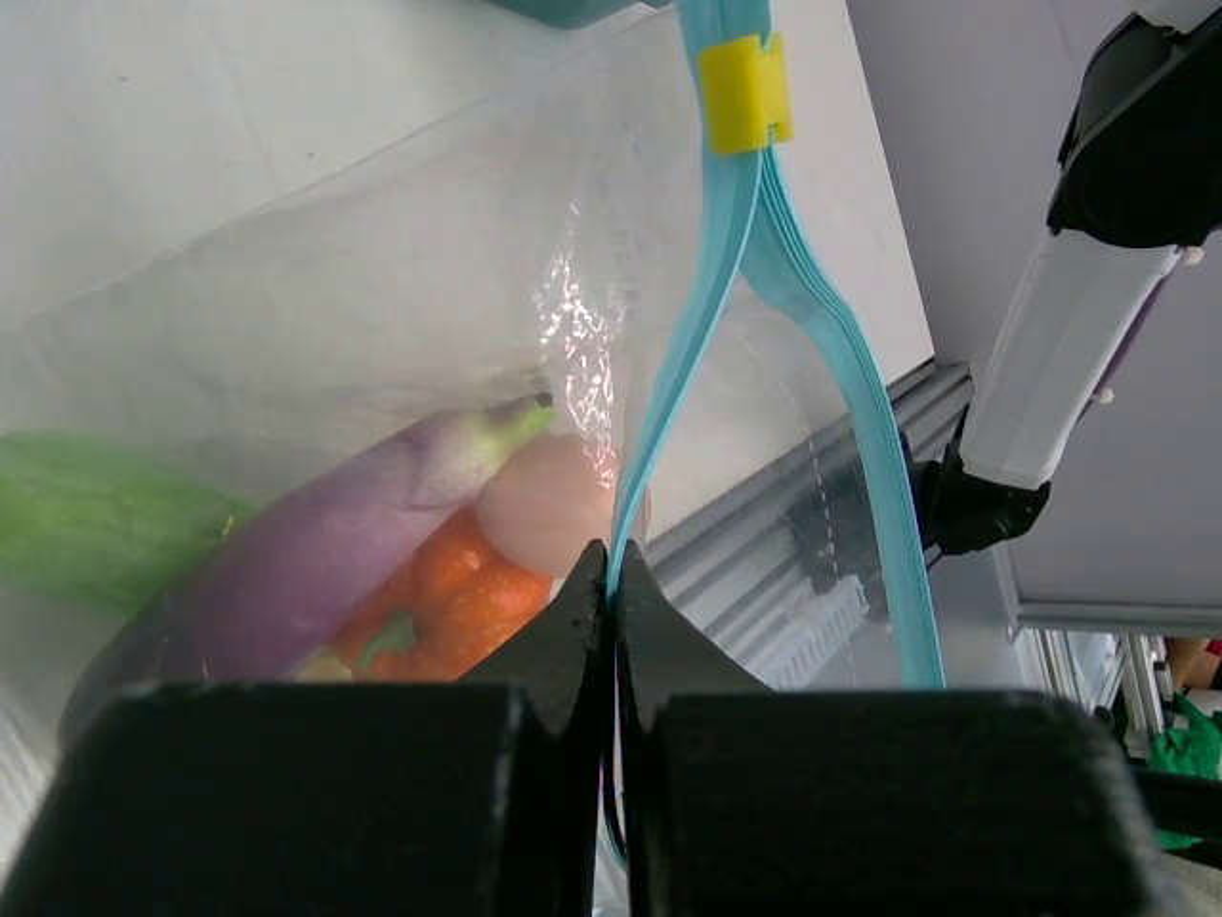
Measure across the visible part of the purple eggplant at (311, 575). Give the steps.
Actual size ≈ 4.3 cm
Opposite edges: (259, 514), (348, 618)
Size in pixels = √((348 − 259)² + (618 − 514)²) = 137 px
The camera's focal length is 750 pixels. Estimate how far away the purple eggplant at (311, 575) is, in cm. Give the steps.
Distance = focal length × actual size ÷ size in pixels = 750 × 4.3 ÷ 137 = 23.5 cm
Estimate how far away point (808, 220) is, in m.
0.606
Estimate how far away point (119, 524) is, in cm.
24.7
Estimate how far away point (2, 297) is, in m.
0.234
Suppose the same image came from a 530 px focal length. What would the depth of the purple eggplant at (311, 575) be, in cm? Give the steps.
Distance = focal length × actual size ÷ size in pixels = 530 × 4.3 ÷ 137 = 16.6 cm
